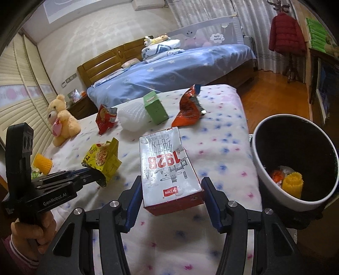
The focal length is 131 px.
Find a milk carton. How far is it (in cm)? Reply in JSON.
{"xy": [167, 167], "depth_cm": 11.2}
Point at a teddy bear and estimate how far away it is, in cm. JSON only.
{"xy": [60, 119], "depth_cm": 38.5}
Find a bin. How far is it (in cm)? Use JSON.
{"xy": [267, 182], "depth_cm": 13.3}
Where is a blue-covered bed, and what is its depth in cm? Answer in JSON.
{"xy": [169, 70], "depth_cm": 65.3}
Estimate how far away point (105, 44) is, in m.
1.731
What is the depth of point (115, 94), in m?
0.561
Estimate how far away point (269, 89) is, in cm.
113.9
